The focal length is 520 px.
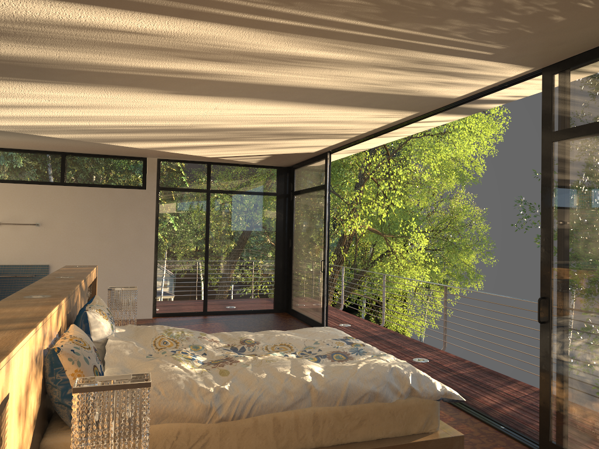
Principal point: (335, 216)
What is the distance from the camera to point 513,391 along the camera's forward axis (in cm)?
457

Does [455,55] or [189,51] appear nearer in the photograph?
[189,51]

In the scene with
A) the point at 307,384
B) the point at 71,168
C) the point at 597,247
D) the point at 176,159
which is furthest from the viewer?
the point at 176,159

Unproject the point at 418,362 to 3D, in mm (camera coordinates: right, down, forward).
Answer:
(888, 1561, 5549)

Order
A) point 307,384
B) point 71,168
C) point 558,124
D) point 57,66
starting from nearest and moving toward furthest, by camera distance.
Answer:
point 57,66, point 307,384, point 558,124, point 71,168

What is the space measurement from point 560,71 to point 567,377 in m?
1.89

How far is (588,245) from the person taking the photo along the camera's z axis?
3.00m

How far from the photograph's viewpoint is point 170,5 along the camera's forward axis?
1676 mm

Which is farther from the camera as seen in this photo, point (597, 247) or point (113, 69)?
point (597, 247)

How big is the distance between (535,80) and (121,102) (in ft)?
9.31

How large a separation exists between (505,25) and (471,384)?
11.3 ft

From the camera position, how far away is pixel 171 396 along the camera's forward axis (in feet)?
8.14

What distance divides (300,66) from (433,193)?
19.1 meters

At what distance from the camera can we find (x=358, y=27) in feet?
6.96

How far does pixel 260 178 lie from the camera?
8703 mm

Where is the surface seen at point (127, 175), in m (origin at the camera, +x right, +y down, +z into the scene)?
(-3.19, -0.63, 7.94)

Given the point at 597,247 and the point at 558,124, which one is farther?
the point at 558,124

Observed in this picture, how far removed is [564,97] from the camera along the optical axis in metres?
3.19

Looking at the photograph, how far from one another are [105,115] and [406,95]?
201 centimetres

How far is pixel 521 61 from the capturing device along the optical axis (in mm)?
3104

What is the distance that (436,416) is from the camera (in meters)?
2.92

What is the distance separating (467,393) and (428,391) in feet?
5.83

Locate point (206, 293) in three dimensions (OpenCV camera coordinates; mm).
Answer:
(-2082, 1234, 8344)
